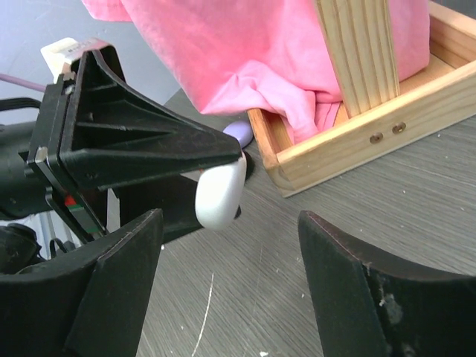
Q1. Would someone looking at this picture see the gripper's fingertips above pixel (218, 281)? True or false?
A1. true

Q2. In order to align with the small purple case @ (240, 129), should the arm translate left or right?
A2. right

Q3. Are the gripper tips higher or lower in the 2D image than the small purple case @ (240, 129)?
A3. lower

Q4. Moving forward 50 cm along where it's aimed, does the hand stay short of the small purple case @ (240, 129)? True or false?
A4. false

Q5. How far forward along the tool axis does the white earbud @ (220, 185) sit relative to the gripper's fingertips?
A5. 1.1 cm

